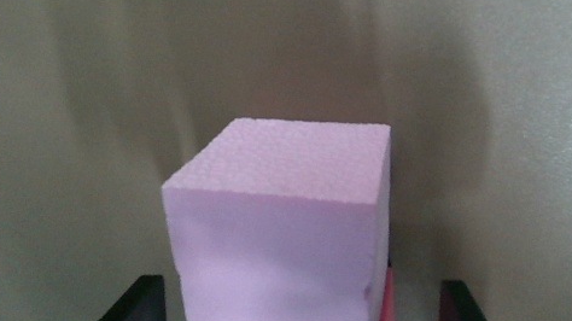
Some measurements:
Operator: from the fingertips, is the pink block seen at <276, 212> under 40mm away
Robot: No
